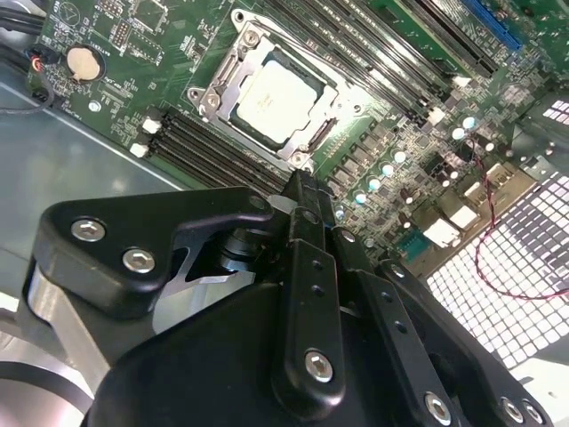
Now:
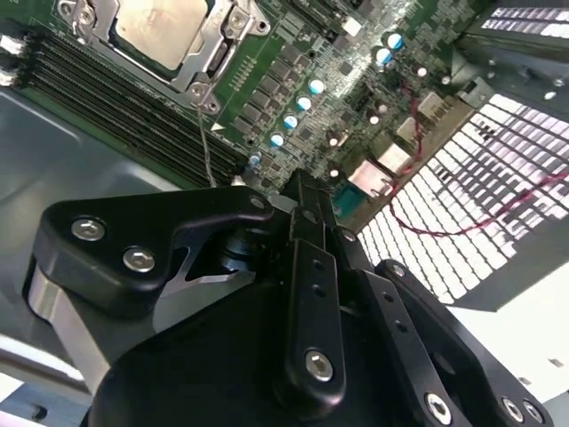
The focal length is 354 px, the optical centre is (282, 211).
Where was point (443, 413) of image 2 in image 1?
on the gripper
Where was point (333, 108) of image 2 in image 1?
[409, 172]
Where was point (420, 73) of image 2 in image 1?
[488, 148]
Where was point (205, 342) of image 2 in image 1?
on the gripper
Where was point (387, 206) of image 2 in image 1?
[456, 257]
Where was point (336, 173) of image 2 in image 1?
[408, 224]
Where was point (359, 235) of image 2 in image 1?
[430, 279]
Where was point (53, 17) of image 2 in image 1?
[182, 100]
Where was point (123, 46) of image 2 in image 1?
[240, 124]
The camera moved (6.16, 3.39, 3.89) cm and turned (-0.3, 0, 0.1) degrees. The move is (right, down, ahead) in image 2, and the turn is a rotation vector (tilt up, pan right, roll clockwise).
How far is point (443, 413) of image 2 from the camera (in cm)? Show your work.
In image 1: it moves with the camera, so can't triangulate
Estimated depth ≈ 6.3 cm
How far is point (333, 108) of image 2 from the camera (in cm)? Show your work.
In image 1: (409, 172)
Lens distortion: small
With the camera's turn undone = (409, 172) rotated by (0.3, 0, -0.1) degrees = (409, 170)
Shift in x = 409 - 333 = 76 px
Pixels from centre = 409 - 282 = 127 px
Depth = (focal length · move right - pixels from centre · move ahead) / shift = (354 · 6.16 - 127 · 3.89) / 76 = (2180.64 - 494.03) / 76 = 1686.61 / 76 = 22.2 cm
